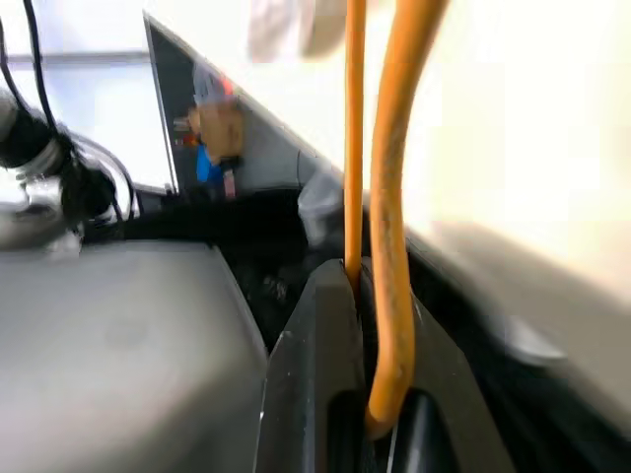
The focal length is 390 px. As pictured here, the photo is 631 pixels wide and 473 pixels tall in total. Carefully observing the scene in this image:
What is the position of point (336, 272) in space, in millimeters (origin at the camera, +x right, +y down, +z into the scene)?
(5, 7, 81)

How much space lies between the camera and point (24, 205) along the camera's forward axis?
1.196 feet

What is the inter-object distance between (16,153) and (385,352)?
0.415 m

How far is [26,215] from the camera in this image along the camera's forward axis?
36.3 centimetres

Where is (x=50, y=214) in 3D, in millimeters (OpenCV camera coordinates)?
(-254, -22, 375)

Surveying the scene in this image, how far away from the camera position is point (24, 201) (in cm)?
36.7

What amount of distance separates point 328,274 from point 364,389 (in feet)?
0.089

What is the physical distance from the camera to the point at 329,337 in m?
0.064

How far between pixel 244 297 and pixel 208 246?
0.063 meters

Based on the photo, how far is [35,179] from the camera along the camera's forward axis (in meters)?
0.371

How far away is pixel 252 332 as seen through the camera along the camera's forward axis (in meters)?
0.226

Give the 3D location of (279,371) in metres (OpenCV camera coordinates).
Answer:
(-0.005, 0.022, 0.062)

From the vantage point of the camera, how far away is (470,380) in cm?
6.1

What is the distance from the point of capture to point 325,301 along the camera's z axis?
7.2 centimetres

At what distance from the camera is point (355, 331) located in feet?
0.217
